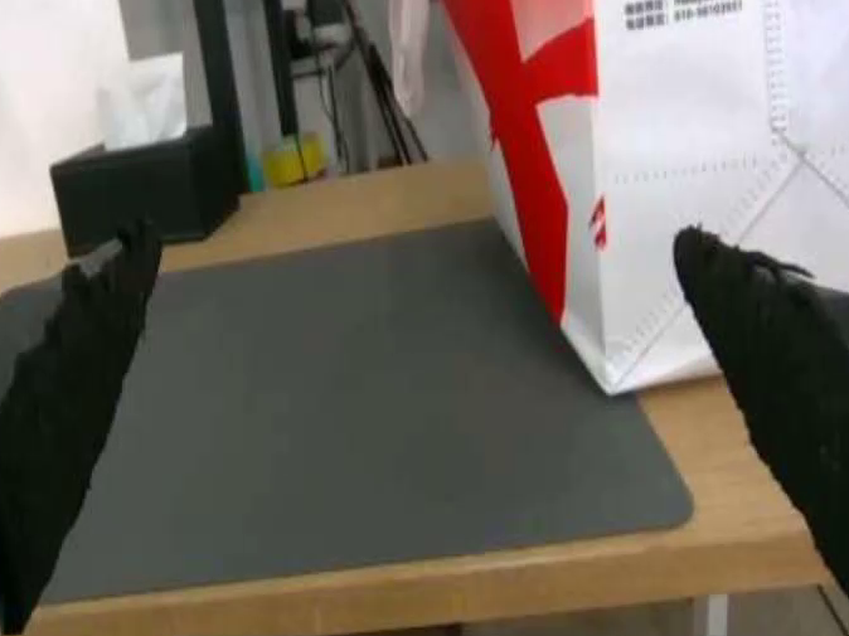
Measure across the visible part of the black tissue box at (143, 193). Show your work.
True size ≈ 22.8 cm
Edges: (58, 209), (235, 176)
Apparent size = √((235 - 58)² + (209 - 176)²) = 180 px
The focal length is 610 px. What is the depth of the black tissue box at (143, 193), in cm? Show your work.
Depth = focal length · true size / apparent size = 610 · 22.8 / 180 = 77.3 cm
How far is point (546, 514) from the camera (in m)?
0.31
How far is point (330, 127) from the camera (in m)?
2.16
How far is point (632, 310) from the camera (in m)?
0.35
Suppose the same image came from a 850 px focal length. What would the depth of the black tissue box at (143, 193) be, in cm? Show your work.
Depth = focal length · true size / apparent size = 850 · 22.8 / 180 = 107.7 cm
